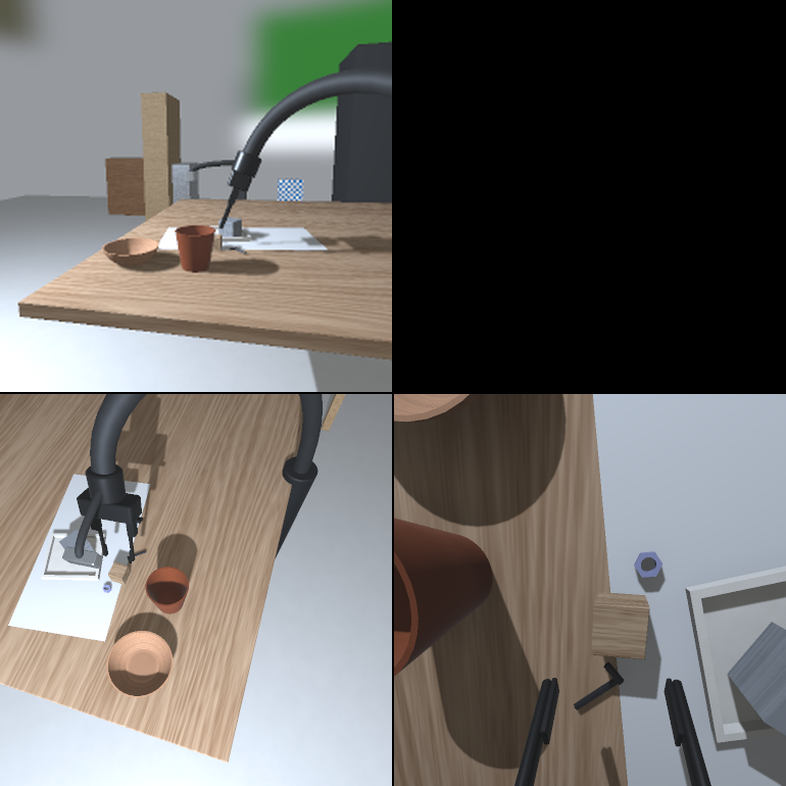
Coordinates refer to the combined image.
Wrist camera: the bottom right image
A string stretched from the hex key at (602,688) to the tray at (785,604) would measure six inches.
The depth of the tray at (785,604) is six inches.
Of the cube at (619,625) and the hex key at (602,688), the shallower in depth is the cube.
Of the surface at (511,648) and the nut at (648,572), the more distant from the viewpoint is the surface at (511,648).
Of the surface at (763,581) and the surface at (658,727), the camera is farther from the surface at (658,727).
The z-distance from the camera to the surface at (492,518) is seven inches.
